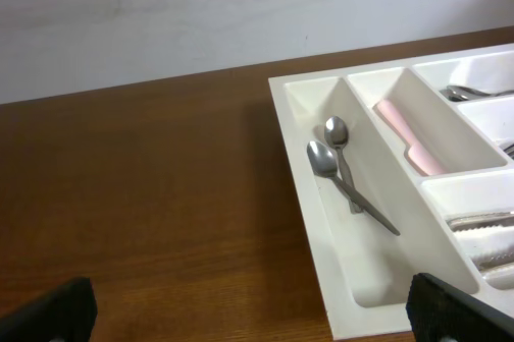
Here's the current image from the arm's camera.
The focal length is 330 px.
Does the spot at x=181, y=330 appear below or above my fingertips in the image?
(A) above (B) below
(B) below
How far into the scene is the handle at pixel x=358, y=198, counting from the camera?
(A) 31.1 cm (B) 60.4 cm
(A) 31.1 cm
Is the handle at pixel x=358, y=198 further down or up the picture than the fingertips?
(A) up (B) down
(A) up
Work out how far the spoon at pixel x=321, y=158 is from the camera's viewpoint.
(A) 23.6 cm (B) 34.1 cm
(B) 34.1 cm
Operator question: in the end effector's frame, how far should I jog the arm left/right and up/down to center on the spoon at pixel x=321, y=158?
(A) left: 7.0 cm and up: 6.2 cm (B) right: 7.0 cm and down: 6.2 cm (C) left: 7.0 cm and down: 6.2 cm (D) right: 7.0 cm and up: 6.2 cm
(B) right: 7.0 cm and down: 6.2 cm
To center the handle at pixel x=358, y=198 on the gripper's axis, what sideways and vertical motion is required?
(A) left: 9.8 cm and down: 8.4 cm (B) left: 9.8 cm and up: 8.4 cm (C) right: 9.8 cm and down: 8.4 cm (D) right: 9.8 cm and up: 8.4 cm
(C) right: 9.8 cm and down: 8.4 cm
